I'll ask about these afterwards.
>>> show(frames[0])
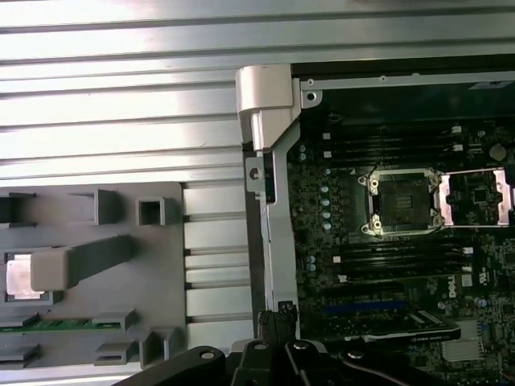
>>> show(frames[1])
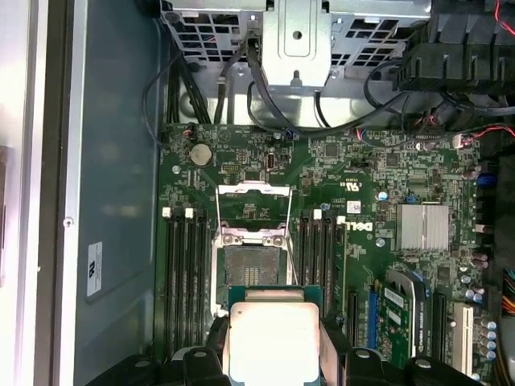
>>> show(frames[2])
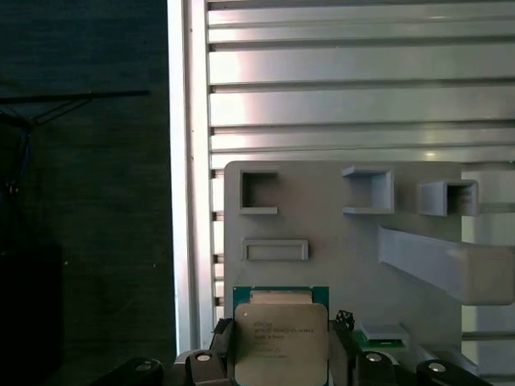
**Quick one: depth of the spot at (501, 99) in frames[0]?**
0.286 m

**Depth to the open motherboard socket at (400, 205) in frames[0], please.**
0.363 m

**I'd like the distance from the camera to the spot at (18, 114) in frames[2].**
1.088 m

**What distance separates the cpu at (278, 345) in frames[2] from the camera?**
0.150 m

